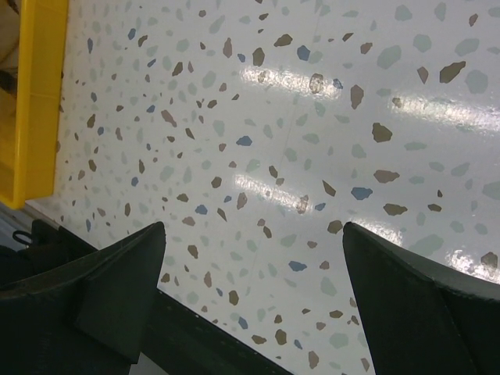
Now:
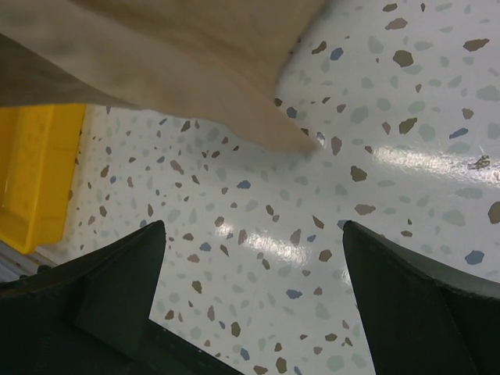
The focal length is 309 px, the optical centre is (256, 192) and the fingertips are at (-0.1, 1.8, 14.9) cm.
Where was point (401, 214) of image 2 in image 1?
[430, 184]
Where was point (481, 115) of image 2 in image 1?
out of view
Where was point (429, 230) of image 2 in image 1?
[463, 204]
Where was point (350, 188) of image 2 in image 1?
[370, 150]
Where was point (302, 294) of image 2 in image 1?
[307, 266]
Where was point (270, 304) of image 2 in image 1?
[271, 275]
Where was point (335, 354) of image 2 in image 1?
[339, 331]
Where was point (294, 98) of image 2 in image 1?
[308, 34]
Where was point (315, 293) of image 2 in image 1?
[321, 267]
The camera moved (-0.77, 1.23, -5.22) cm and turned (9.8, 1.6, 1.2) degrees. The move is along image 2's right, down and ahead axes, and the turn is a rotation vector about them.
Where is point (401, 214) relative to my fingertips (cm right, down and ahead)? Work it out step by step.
In image 1: (430, 184)
Lens distortion: small
With the camera's turn undone = (430, 184) rotated by (-9.8, -1.6, -1.2) degrees = (421, 233)
Shift in x = 421 - 401 = 20 px
Pixels from centre = 421 - 256 = 165 px
Depth = (focal length * move right - pixels from centre * move ahead) / shift = (309 * (-0.77) - 165 * (-5.22)) / 20 = (-237.93 - (-861.3)) / 20 = 623.37 / 20 = 31.2 cm
Right of the camera = (x - centre x) * depth / focal length = (401 - 256) * 31.2 / 309 = 14.6 cm
Down from the camera = (y - centre y) * depth / focal length = (214 - 192) * 31.2 / 309 = 2.2 cm
From the fingertips = (right, down, depth) - fingertips = (14.6, 2.2, 31.2) - (-0.1, 1.8, 14.9) = (14.7, 0.4, 16.3) cm
Is that point where the fingertips would close? no
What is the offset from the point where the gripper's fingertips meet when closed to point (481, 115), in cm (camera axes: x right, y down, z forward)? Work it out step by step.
In image 1: out of view, so can't triangulate
Depth ≈ 28.3 cm
Right of the camera ≈ 21.0 cm
Down from the camera ≈ -7.2 cm
From the fingertips = (right, down, depth) - fingertips = (21.0, -7.2, 28.3) - (-0.1, 1.8, 14.9) = (21.1, -9.0, 13.4) cm
Is that point where the fingertips would close? no
